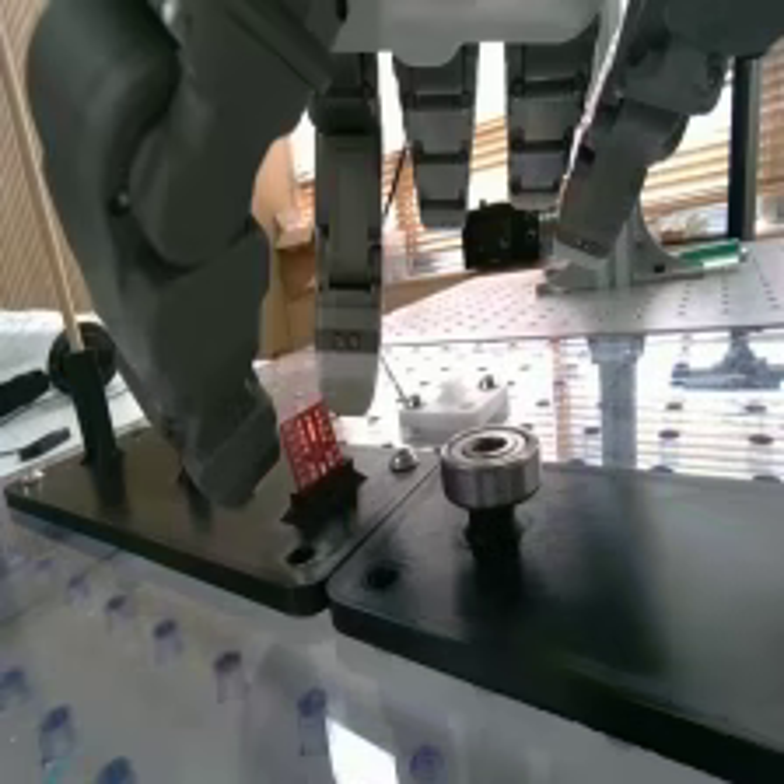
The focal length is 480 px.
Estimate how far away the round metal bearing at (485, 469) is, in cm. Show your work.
True span ≈ 2.1 cm
Endpoints: (442, 469), (537, 469)
Apparent span = 537 - 442 = 95 px
Distance from the camera = focal length × true span / apparent span = 480 × 2.1 / 95 = 10.6 cm
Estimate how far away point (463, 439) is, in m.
0.123
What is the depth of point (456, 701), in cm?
8.5
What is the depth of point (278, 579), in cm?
11.5
